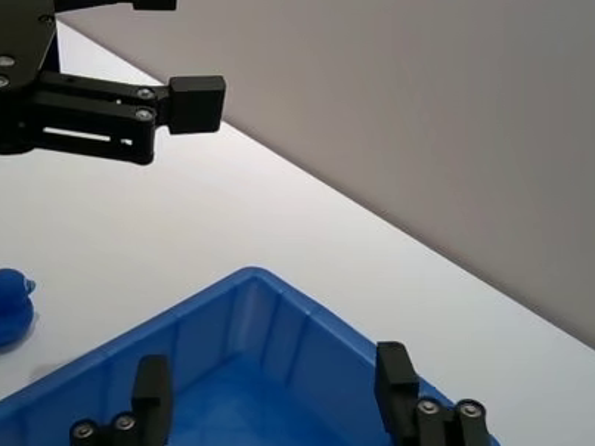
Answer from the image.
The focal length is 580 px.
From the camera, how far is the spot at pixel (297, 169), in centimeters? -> 58.1 centimeters
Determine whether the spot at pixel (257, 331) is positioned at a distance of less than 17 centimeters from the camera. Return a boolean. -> false
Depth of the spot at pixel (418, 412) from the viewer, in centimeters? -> 14.8 centimeters
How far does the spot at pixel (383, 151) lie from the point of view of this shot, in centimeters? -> 53.5 centimeters
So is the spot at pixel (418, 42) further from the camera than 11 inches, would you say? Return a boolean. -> true
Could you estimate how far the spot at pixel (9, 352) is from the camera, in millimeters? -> 347 millimeters
